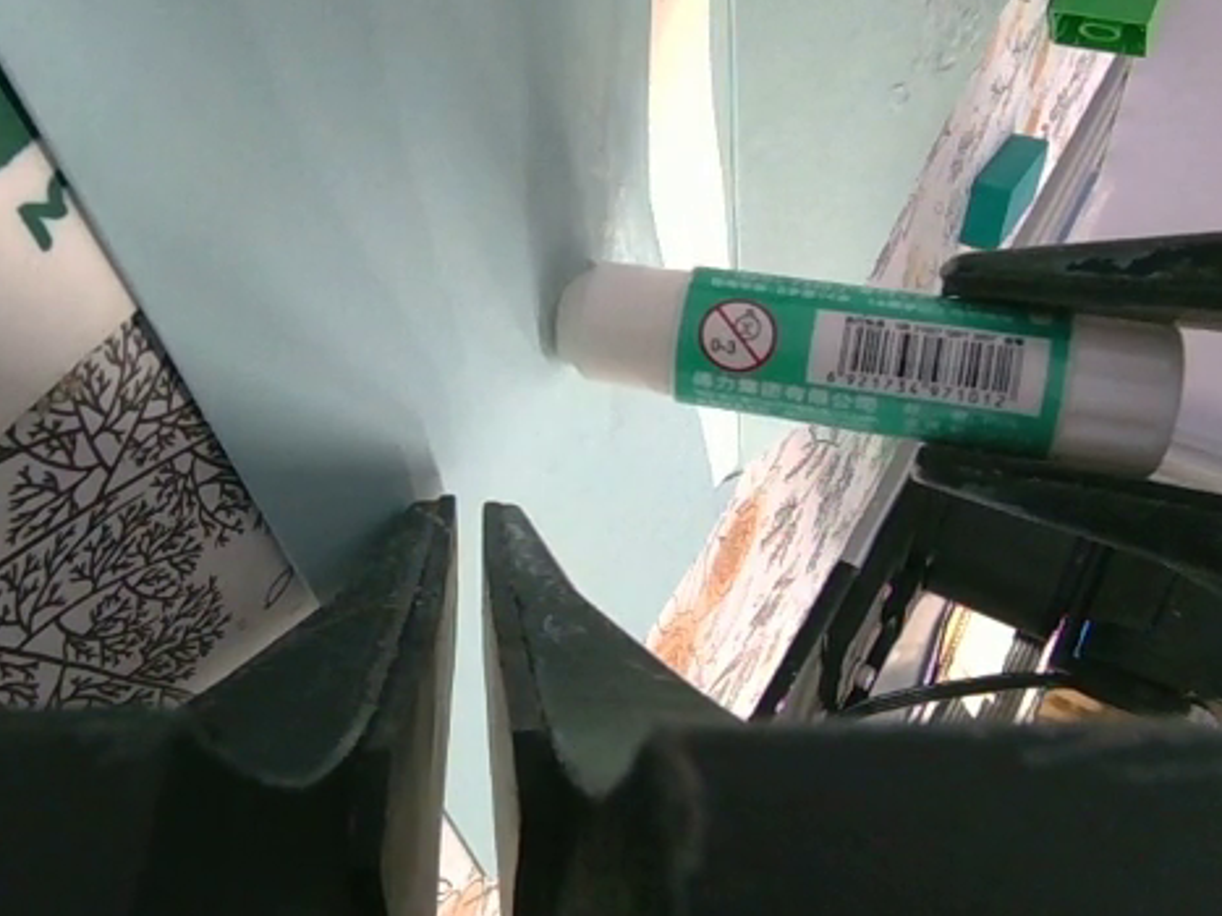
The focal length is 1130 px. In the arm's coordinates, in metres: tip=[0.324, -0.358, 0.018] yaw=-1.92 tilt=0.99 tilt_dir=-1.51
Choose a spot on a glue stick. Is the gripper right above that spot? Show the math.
Glue stick: pixel (872, 359)
Spot straight below the gripper: (427, 511)
Gap right in the image: about 0.033 m
Gap up in the image: about 0.023 m
Image right, in the arm's axes = (cos(yaw), sin(yaw)) = (cos(-1.92), sin(-1.92)) = (-0.342, -0.940)
Image up, in the arm's axes = (-sin(yaw), cos(yaw)) = (0.940, -0.342)
Move = gap right * image right + gap up * image up = 0.033 * (-0.342, -0.940) + 0.023 * (0.940, -0.342) = (0.010, -0.039) m
New position = tip + move = (0.324, -0.358) + (0.010, -0.039) = (0.334, -0.397) m
Distance to move = sqrt(0.010^2 + (-0.039)^2) = 0.040 m
Lined up (within 0.02 m)? 0.040 >= 0.02, so no
